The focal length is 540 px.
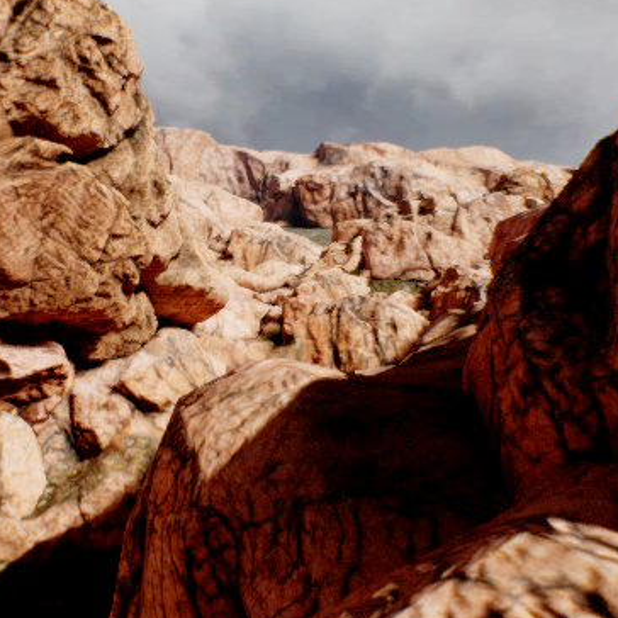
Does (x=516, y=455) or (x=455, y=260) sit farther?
(x=455, y=260)

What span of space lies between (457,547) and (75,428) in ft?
101

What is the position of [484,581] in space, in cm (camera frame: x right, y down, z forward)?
(182, 285, 627)

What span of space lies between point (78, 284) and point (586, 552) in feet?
89.8

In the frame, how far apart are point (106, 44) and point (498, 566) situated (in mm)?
34738

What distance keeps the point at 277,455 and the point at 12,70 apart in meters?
28.0

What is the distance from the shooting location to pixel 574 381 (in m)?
9.45

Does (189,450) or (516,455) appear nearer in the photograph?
(516,455)

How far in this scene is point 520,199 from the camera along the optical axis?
66820mm

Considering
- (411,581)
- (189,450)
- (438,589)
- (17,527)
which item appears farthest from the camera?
(17,527)

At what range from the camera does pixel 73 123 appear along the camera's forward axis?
30.3 metres

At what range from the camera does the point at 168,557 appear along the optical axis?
46.6 ft

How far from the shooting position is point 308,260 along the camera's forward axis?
78.8 meters

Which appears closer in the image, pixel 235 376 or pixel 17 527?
pixel 235 376

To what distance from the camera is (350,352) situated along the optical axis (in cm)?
4371

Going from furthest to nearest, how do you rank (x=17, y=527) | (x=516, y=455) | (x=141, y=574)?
1. (x=17, y=527)
2. (x=141, y=574)
3. (x=516, y=455)

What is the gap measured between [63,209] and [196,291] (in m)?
12.3

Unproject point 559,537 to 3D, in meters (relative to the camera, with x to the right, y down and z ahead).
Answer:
(2.80, 2.56, 6.77)

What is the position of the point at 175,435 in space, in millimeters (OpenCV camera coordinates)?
(-4179, 3846, 16848)

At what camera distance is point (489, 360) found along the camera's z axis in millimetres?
14427

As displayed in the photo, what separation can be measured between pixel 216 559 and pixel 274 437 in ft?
10.2

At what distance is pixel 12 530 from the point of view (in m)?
27.8

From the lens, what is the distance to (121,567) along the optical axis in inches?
692
